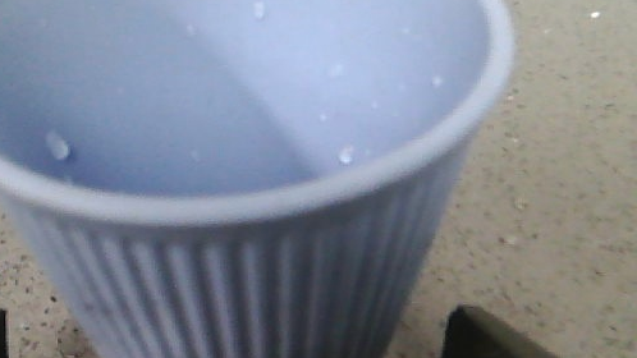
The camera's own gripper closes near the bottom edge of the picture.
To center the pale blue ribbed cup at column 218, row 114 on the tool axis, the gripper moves 3 millimetres to the left and 37 millimetres up.
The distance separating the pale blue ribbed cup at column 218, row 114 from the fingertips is 51 millimetres.
